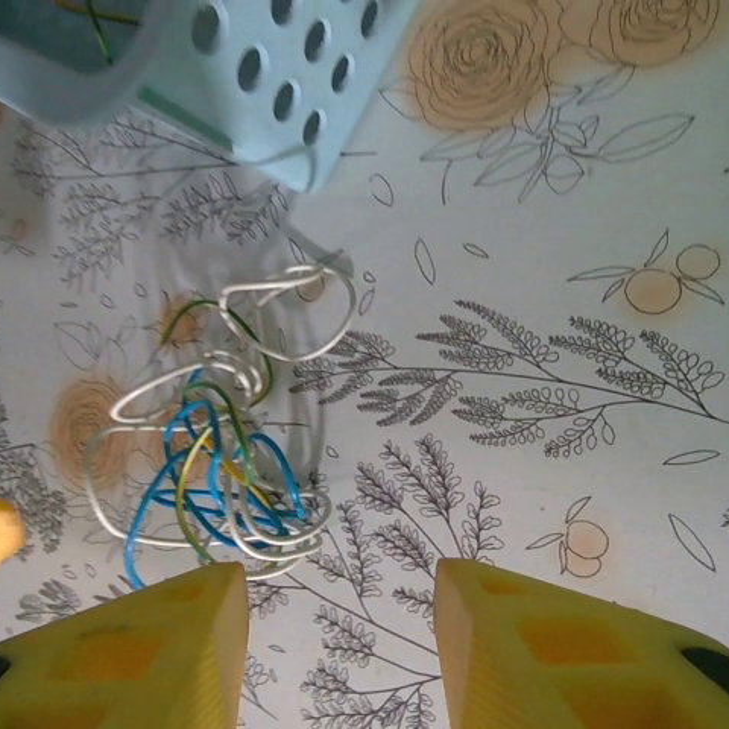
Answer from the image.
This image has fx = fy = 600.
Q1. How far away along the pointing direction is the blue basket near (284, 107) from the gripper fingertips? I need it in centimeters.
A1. 8.2 centimeters

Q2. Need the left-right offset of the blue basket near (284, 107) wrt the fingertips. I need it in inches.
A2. left 0.5 inches

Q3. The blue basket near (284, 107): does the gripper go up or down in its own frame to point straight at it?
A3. up

